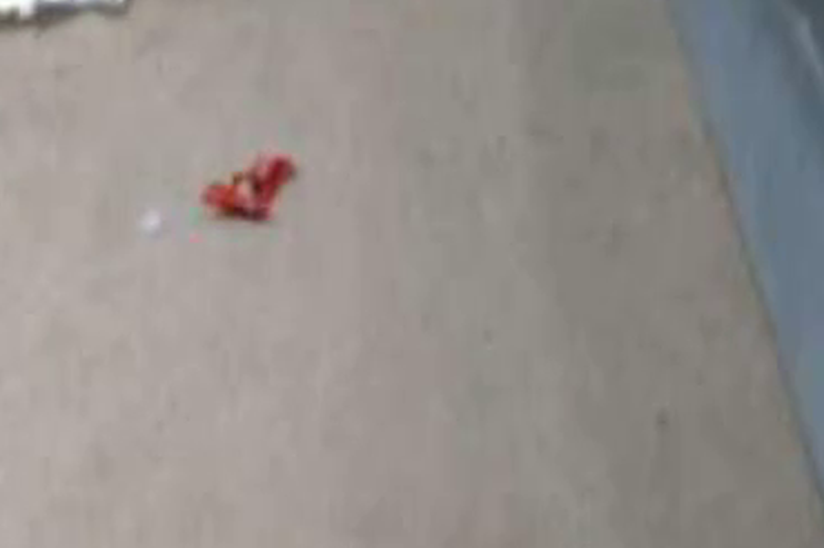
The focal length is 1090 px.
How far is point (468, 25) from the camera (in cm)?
100.2
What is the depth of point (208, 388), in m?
0.693
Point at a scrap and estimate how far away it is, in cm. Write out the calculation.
Position in the image: (250, 188)
Edge pixels: (213, 215), (296, 170)
Size in the image = sqrt((296 - 213)^2 + (215 - 170)^2) = 94 px
Actual size: about 7.1 cm
Distance from the camera = focal length * actual size / size in the image = 1090 * 7.1 / 94 = 82.3 cm
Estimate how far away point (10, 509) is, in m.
0.633
